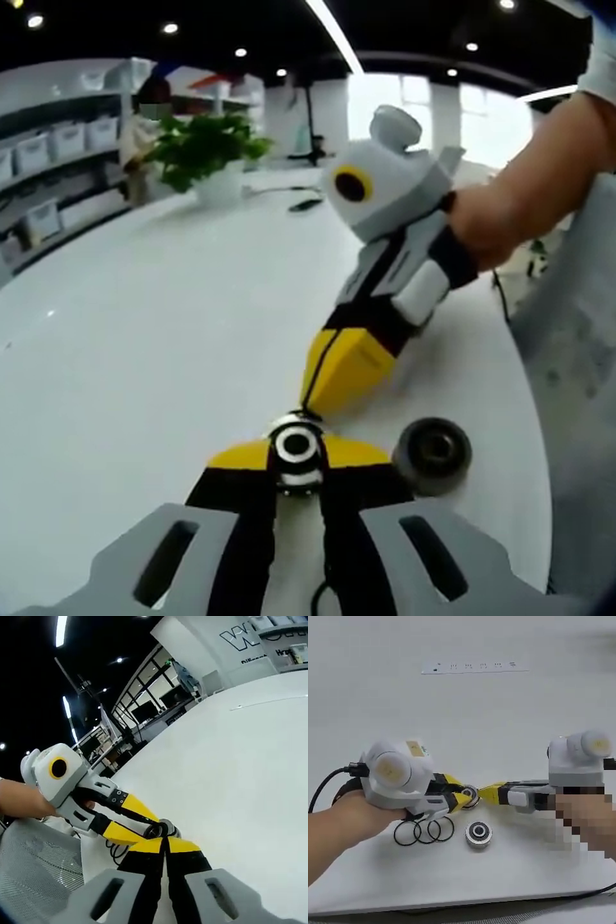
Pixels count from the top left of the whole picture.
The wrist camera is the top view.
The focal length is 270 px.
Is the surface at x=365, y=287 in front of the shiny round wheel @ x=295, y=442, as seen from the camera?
nope
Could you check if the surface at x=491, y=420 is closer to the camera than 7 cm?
nope
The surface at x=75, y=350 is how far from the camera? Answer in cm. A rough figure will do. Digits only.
20
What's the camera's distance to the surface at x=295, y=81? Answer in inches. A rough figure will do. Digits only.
61
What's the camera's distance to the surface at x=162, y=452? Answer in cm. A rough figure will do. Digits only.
13
